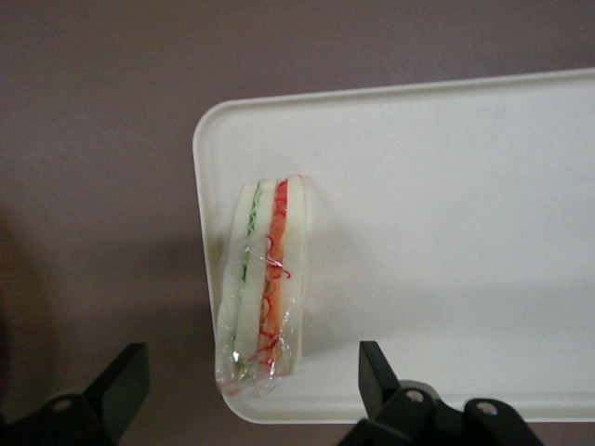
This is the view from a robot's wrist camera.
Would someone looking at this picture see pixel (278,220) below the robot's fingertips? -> No.
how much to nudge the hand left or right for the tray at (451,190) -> Right: 12.8 cm.
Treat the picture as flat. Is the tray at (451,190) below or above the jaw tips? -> Above.
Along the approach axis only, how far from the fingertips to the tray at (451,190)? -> Approximately 12.2 cm.
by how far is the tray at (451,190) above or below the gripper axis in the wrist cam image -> Up: 6.2 cm.
